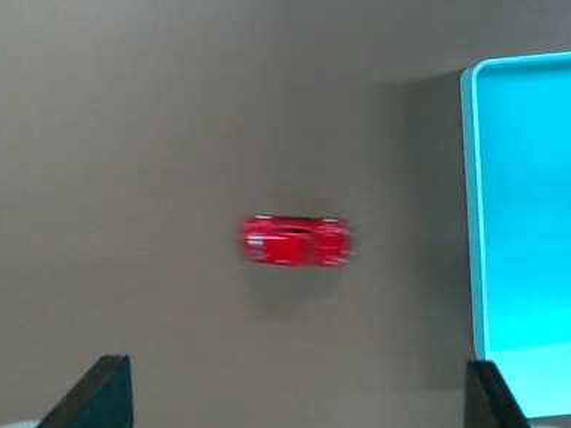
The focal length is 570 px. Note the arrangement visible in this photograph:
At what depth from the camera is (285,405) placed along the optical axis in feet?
2.104

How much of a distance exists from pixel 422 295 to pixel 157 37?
0.370 metres

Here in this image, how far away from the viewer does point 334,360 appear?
62.1 cm

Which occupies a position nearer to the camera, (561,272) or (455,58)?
(455,58)

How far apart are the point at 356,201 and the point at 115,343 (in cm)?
30.2

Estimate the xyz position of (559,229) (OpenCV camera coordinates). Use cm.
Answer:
(27.7, 1.6, 55.5)

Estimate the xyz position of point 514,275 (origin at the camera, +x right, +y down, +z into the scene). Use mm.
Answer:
(235, 63, 574)

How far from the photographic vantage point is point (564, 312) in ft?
1.894

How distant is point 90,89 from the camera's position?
1.882ft

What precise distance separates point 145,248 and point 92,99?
16.0 cm

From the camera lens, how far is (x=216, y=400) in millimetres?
650

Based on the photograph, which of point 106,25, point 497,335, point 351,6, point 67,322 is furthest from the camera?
point 67,322

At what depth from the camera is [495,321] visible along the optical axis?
589 millimetres

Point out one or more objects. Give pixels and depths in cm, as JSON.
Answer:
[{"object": "box", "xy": [471, 205], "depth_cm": 53.5}, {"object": "toy", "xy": [294, 239], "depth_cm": 55.9}]

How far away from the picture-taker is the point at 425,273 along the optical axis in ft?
1.914

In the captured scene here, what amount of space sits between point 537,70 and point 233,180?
316 mm

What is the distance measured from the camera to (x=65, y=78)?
1.883ft

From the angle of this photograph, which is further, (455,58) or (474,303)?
(474,303)
